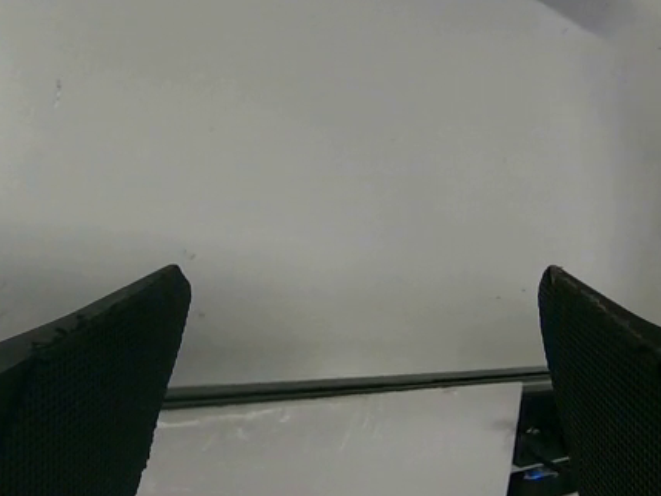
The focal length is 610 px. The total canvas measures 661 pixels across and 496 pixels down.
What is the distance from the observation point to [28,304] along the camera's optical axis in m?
0.339

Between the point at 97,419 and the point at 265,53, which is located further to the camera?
the point at 265,53

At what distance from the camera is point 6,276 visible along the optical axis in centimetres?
33.2

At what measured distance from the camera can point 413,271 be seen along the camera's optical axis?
490mm

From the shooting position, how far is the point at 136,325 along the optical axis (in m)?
0.122

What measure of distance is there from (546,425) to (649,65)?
430 millimetres

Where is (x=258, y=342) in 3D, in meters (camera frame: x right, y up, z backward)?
(-0.048, -0.063, -0.419)

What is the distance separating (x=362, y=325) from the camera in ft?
1.533

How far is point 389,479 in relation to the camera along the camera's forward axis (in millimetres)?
493

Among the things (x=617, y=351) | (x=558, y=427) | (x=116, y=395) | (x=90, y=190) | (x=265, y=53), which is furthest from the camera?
(x=558, y=427)

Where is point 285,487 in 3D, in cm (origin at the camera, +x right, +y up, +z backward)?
(-3.0, -16.7, -43.9)

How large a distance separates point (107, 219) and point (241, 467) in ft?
0.611

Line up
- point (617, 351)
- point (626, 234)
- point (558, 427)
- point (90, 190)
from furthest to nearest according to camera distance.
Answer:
point (626, 234), point (558, 427), point (90, 190), point (617, 351)

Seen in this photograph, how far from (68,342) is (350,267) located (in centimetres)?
35.9

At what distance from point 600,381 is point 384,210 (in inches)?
14.54

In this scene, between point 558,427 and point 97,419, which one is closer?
point 97,419

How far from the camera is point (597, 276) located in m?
0.644

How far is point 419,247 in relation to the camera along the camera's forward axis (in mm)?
492

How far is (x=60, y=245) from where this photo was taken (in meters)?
0.344

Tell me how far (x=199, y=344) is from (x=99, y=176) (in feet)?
0.396

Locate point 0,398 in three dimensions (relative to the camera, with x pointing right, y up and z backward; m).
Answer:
(-0.042, -0.019, -0.082)

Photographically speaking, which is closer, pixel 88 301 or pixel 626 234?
pixel 88 301

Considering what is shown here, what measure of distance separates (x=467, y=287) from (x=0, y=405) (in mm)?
476
